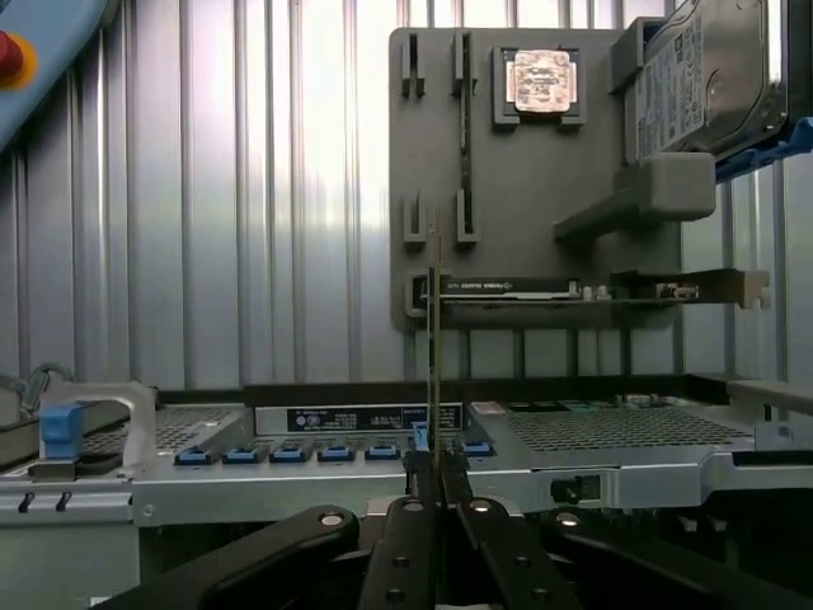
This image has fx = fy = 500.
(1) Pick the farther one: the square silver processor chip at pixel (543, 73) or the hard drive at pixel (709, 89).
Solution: That would be the square silver processor chip.
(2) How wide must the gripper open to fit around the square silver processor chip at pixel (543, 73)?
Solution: I'd estimate 4.3 cm.
